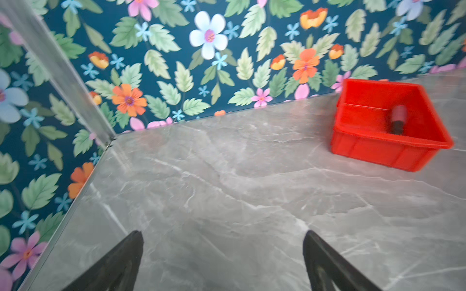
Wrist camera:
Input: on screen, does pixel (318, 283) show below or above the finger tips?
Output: Below.
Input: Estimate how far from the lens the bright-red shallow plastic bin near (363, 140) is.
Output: Roughly 26.3 centimeters.
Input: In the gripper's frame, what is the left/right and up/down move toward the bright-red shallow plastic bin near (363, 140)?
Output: Right: 22.1 centimeters; down: 2.3 centimeters.
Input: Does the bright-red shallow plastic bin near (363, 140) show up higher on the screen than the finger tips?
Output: Yes.
